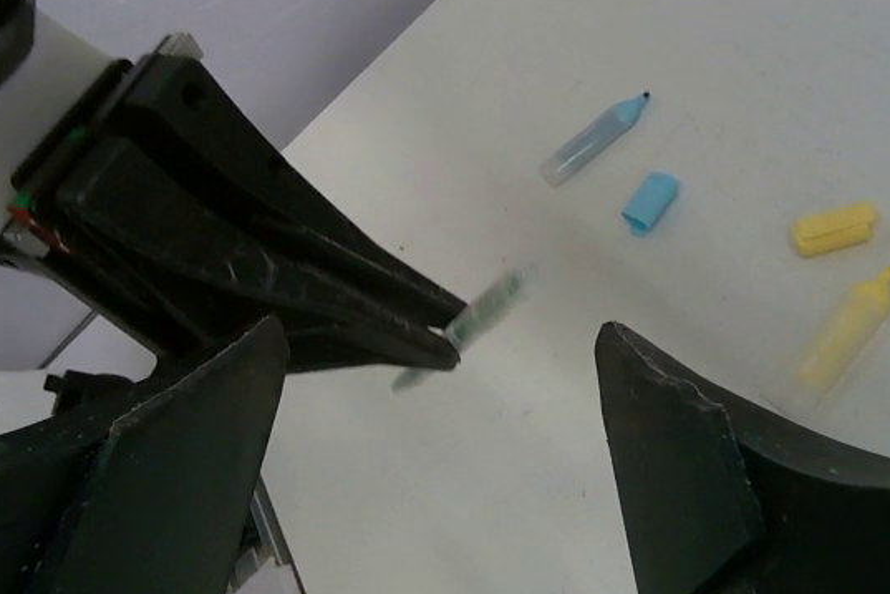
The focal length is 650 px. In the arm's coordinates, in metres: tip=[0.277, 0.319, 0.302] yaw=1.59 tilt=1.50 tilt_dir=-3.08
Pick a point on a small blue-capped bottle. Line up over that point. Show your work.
Small blue-capped bottle: pixel (620, 116)
Spot straight below the gripper: (700, 551)
Offset right in the picture: about 0.004 m
Offset up in the picture: about 0.311 m
Picture right, in the arm's axes = (cos(yaw), sin(yaw)) = (cos(1.59), sin(1.59)) = (-0.019, 1.000)
Picture up, in the arm's axes = (-sin(yaw), cos(yaw)) = (-1.000, -0.019)
Move = offset right * picture right + offset up * picture up = 0.004 * (-0.019, 1.000) + 0.311 * (-1.000, -0.019) = (-0.311, -0.002) m
Goal = tip + move = (0.277, 0.319) + (-0.311, -0.002) = (-0.034, 0.317) m
Length of the move = sqrt((-0.311)^2 + (-0.002)^2) = 0.311 m
Already lined up (within 0.02 m)? 0.311 >= 0.02, so no
